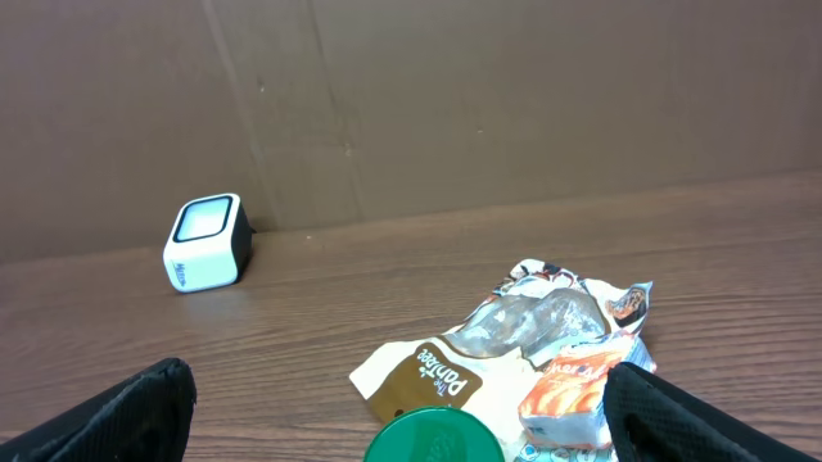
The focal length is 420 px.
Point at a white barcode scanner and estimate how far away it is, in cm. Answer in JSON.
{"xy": [207, 252], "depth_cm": 52.3}
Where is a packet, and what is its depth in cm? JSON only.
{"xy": [469, 370], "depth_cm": 29.2}
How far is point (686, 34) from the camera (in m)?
0.494
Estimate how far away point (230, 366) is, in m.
0.399
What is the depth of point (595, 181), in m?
0.588
